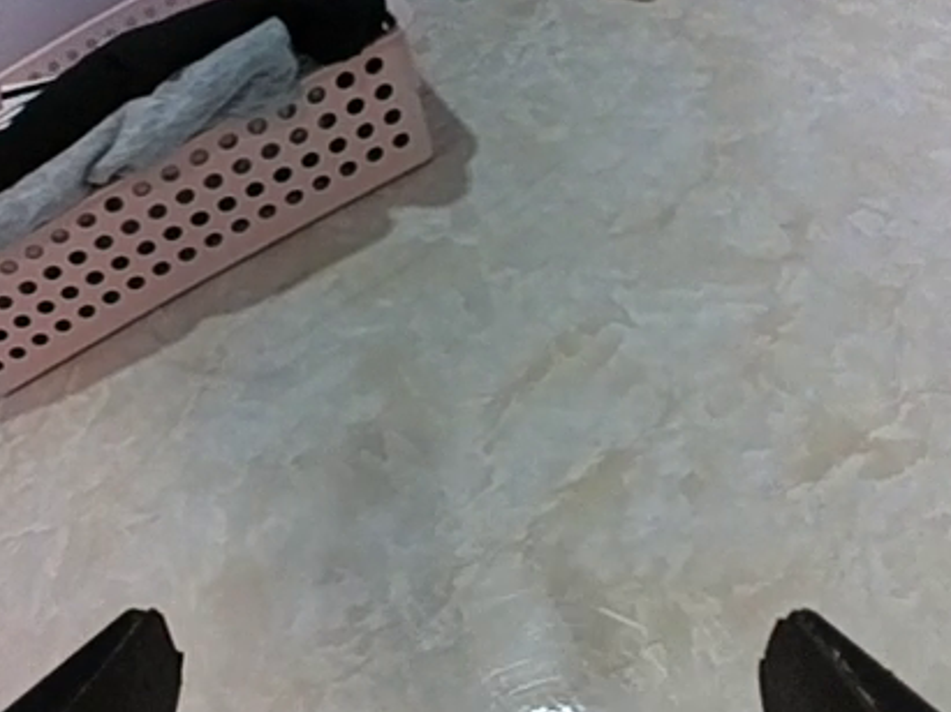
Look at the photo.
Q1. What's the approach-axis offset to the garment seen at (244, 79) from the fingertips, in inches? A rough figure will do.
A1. Around 10 inches forward.

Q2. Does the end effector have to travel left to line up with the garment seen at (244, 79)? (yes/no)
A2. yes

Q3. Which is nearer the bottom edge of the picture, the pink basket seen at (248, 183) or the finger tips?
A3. The finger tips are nearer the bottom of the picture than the pink basket seen at (248, 183).

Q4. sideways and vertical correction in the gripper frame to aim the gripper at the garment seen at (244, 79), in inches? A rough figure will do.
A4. Move the gripper 4 inches left and 1 inch up.

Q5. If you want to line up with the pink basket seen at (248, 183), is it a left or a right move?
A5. Left, that's it.

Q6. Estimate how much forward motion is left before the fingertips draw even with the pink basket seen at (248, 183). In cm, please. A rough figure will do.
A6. Close to 28 centimetres.

